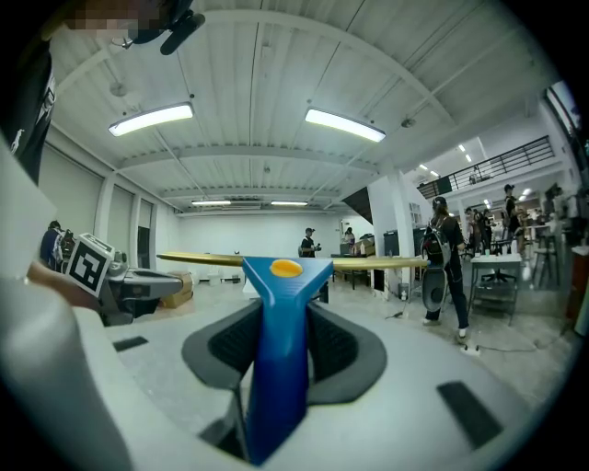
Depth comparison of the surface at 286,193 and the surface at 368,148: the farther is the surface at 286,193.
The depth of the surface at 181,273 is 8.9 ft.
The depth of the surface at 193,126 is 4.8 ft.
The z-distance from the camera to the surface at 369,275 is 10.5 ft.
